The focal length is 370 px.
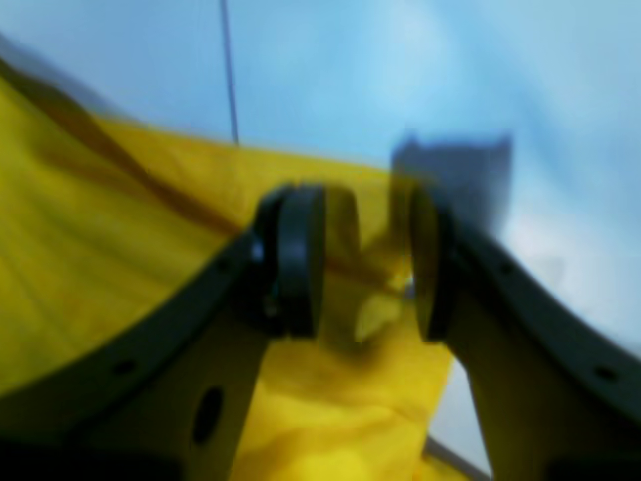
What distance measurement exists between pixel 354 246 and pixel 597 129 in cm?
10.4

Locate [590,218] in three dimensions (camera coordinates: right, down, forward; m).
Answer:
(0.108, -0.009, 0.134)

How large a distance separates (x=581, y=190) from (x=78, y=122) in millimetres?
220

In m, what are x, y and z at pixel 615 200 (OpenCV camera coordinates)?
(0.115, -0.016, 0.130)

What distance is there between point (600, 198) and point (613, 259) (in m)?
0.027

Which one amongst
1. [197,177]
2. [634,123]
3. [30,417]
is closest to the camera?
[30,417]

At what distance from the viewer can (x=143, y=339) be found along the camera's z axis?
0.067 m

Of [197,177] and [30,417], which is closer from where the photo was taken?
[30,417]

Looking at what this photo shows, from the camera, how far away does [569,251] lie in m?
0.140

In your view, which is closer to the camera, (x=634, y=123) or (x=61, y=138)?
(x=634, y=123)

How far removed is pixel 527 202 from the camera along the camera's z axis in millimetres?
140

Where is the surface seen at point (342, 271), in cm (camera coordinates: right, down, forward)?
(1.0, 1.4, 16.1)

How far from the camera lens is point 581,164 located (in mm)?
130

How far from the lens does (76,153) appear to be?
18.2 cm

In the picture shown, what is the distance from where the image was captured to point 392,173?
0.491 ft

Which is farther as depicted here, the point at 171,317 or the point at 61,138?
the point at 61,138

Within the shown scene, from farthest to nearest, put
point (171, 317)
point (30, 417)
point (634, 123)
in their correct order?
1. point (634, 123)
2. point (171, 317)
3. point (30, 417)

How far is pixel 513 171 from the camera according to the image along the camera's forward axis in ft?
0.451

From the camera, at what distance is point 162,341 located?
0.066 m

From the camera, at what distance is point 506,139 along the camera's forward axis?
0.442 feet

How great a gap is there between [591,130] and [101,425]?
16.2cm

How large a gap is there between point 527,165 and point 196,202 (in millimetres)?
141
